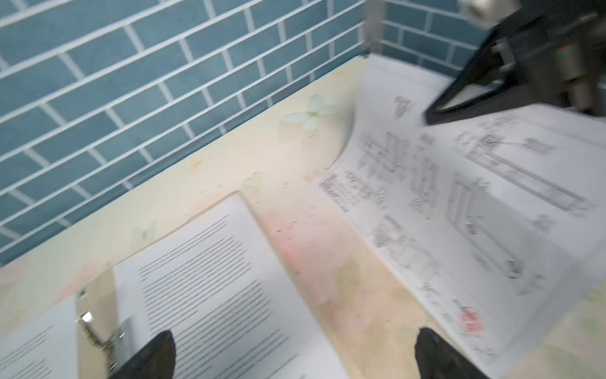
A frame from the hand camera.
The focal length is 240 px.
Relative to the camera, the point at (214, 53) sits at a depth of 17.5 inches.
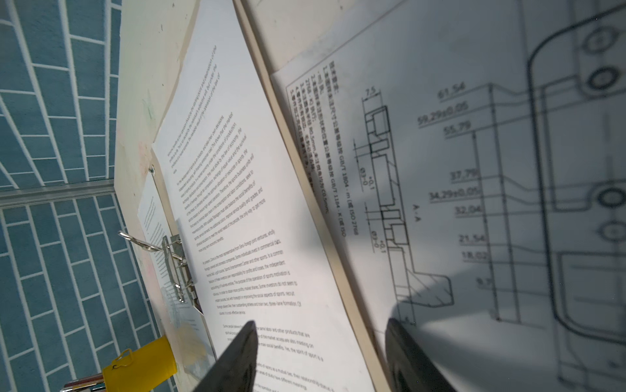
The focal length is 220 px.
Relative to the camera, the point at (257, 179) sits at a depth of 5.3 inches.
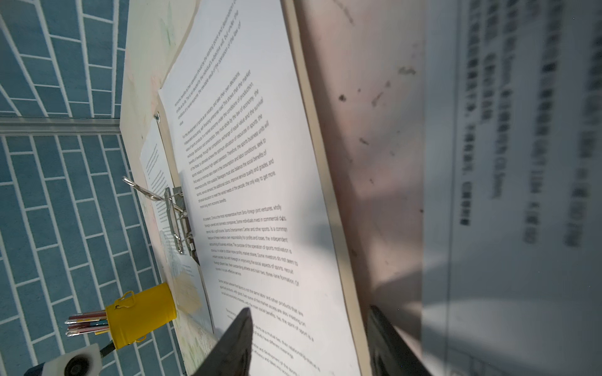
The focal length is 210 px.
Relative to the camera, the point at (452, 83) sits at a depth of 2.5 inches.
